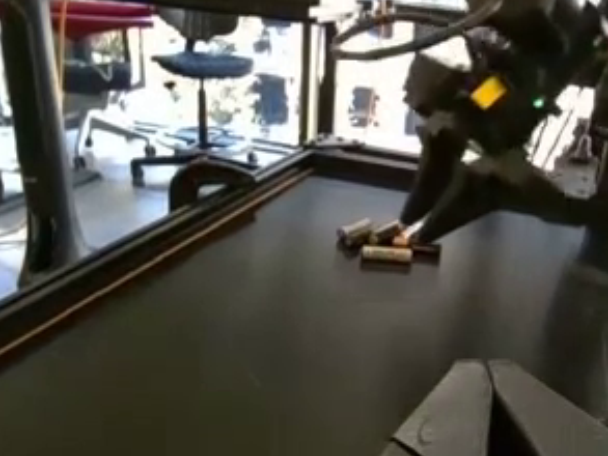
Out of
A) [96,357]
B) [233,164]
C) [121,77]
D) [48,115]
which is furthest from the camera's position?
[121,77]

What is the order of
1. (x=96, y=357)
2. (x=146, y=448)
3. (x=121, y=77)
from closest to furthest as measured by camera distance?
(x=146, y=448) → (x=96, y=357) → (x=121, y=77)

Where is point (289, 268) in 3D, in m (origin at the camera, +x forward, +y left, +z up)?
(0.561, 0.010, -0.034)

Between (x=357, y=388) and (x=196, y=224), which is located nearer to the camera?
(x=357, y=388)

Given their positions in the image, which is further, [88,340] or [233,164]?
[233,164]

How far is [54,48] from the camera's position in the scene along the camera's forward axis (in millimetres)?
2382

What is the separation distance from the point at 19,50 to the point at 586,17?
2062 mm

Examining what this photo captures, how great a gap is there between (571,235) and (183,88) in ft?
10.81

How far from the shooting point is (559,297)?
521 mm

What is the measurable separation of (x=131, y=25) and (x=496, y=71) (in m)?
3.32

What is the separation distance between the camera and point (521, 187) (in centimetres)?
48.9

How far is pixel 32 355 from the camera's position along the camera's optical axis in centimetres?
43.3

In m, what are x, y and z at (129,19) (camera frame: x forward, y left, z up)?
(3.418, 0.808, 0.985)

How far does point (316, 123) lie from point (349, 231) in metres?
1.94

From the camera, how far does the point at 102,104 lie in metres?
3.75

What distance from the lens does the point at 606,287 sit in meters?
0.54

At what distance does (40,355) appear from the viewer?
433mm

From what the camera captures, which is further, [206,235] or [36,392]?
[206,235]

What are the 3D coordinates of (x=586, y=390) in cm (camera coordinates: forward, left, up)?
(39.8, -17.8, -10.3)

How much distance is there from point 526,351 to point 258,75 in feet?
10.76

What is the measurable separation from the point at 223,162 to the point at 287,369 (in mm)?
321

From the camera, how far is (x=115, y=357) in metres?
0.43

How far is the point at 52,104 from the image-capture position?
7.527ft
